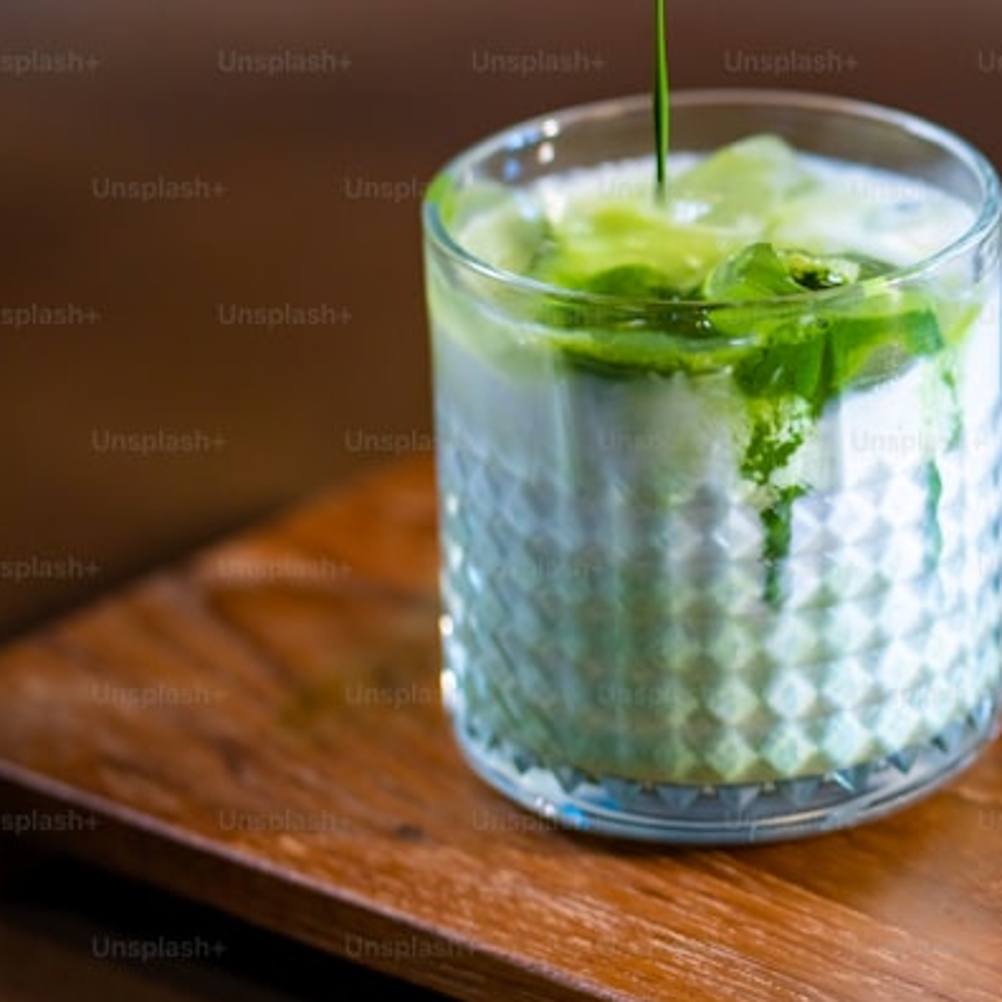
Input: How long does the glass rim measure from end to end?
Output: 83 mm
Input: Determine the length of the glass base.
Output: 72 mm
Input: Along the viewing direction, how far away is the glass tumbler?
Output: 644 mm
